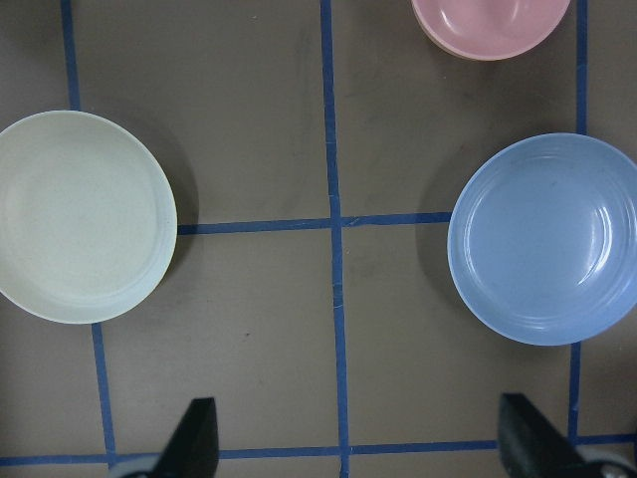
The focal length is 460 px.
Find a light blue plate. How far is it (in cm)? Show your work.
Pixel: (543, 240)
Edge pixels: (541, 134), (541, 346)
Apparent size = 346 - 134 = 212 px
Actual size ≈ 20.1 cm
Depth = focal length * actual size / apparent size = 460 * 20.1 / 212 = 43.6 cm
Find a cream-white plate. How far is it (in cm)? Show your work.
Pixel: (79, 215)
Edge pixels: (88, 114), (88, 323)
Apparent size = 323 - 114 = 209 px
Actual size ≈ 19.8 cm
Depth = focal length * actual size / apparent size = 460 * 19.8 / 209 = 43.6 cm
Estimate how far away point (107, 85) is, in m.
0.442
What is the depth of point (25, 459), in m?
0.489
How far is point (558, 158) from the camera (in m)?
0.437
